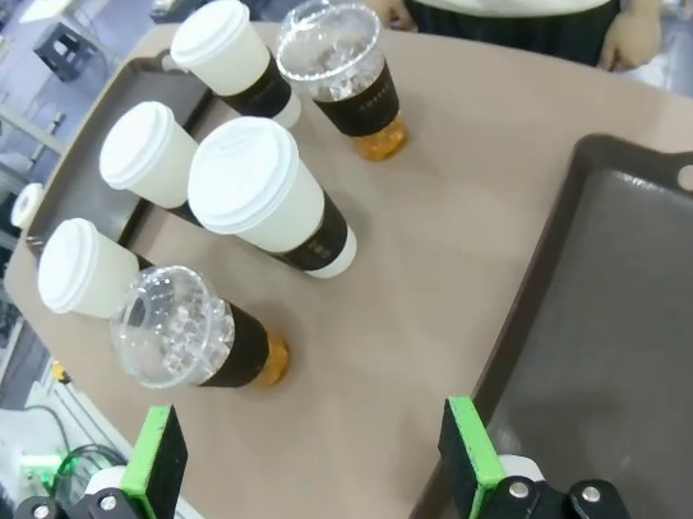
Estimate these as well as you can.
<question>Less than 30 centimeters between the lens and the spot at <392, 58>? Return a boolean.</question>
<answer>False</answer>
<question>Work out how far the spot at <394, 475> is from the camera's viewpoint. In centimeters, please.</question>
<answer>Around 35.4 centimeters.</answer>
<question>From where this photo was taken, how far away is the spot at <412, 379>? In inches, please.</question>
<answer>Around 14.9 inches.</answer>
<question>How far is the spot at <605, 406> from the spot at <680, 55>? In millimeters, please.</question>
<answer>Around 1592 millimeters.</answer>
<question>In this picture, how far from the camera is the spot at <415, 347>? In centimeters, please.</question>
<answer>Around 38.8 centimeters.</answer>
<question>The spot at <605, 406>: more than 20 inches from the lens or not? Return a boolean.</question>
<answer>False</answer>
